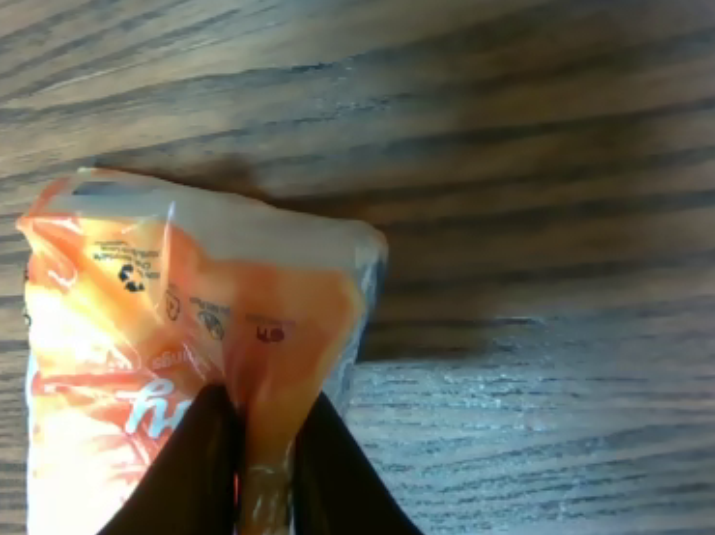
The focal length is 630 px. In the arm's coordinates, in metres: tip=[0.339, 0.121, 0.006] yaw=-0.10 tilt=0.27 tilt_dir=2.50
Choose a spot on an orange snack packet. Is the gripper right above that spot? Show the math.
Orange snack packet: pixel (201, 288)
Going straight down, the gripper lands at: (269, 420)
Gap right in the picture ~ -0.009 m
Gap up in the picture ~ 0.021 m
Picture right, in the arm's axes = (cos(yaw), sin(yaw)) = (cos(-0.10), sin(-0.10)) = (0.995, -0.100)
Picture up, in the arm's axes = (-sin(yaw), cos(yaw)) = (0.100, 0.995)
Move = gap right * picture right + gap up * picture up = -0.009 * (0.995, -0.100) + 0.021 * (0.100, 0.995) = (-0.007, 0.022) m
Target = tip + move = (0.339, 0.121) + (-0.007, 0.022) = (0.332, 0.143) m
Length of the move = sqrt((-0.007)**2 + 0.022**2) = 0.023 m
Lined up (within 0.02 m)? 0.023 >= 0.02, so no
